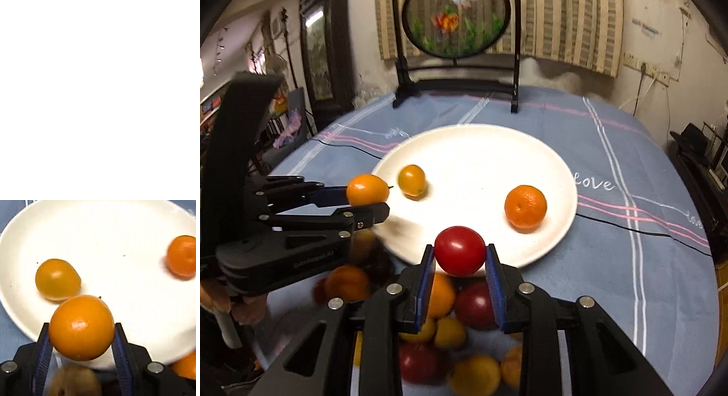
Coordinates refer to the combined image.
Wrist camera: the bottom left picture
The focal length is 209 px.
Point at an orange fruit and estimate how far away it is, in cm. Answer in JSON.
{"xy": [81, 328], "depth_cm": 9.9}
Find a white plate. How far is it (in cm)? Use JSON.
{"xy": [115, 216], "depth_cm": 28.4}
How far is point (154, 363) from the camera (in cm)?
7.9
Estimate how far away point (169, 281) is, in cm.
21.6
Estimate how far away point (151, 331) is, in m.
0.179
